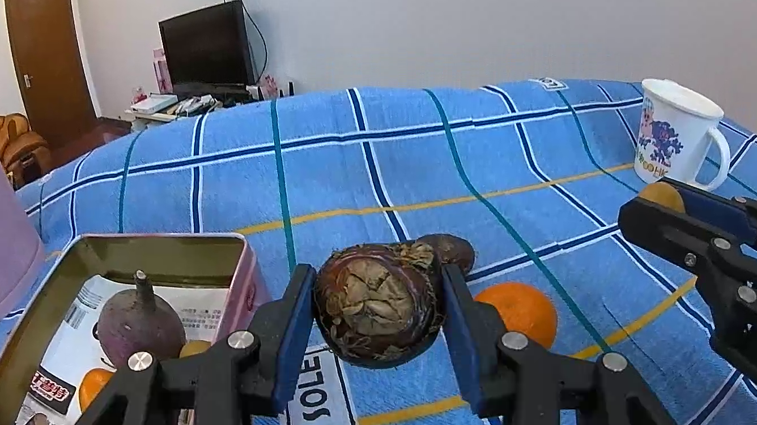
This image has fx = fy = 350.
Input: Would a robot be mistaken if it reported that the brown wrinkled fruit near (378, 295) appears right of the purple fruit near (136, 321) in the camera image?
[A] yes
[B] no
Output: B
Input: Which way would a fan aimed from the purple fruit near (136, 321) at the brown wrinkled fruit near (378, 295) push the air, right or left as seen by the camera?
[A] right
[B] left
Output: A
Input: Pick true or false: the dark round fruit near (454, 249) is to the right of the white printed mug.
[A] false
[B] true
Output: A
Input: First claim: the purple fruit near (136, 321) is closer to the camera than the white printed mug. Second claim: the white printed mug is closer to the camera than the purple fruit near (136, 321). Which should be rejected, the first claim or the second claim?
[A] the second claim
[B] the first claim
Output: A
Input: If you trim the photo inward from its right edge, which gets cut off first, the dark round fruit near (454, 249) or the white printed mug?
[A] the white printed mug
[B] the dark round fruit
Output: A
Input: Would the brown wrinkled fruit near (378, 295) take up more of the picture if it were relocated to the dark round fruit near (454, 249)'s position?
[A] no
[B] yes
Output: A
